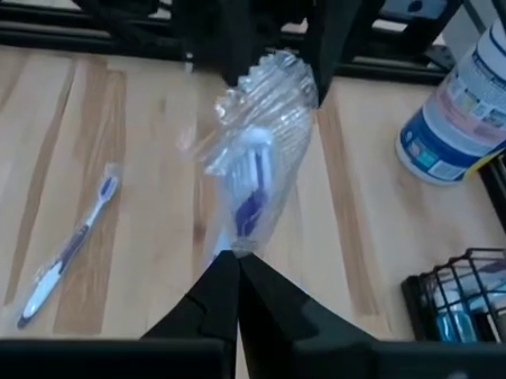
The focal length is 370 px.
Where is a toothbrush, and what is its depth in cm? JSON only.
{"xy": [48, 282], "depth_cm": 36.8}
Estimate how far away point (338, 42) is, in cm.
14.2
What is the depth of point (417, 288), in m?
0.395
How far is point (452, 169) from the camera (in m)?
0.457
